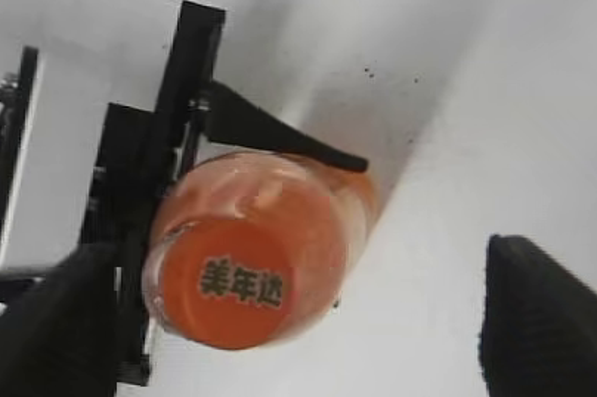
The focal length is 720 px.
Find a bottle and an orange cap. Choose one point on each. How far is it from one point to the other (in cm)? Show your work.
Bottle: pixel (262, 232), depth: about 16.6 cm
Orange cap: pixel (225, 275), depth: about 16.3 cm
Difference across the image: about 1.2 cm
Depth difference = 16.6 - 16.3 = 0.3 cm
Total distance = sqrt(difference across the image^2 + depth difference^2) = sqrt(1.2^2 + 0.3^2) = 1.2 cm
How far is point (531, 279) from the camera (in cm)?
10.1
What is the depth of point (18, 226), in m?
0.211
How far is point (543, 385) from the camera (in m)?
0.096
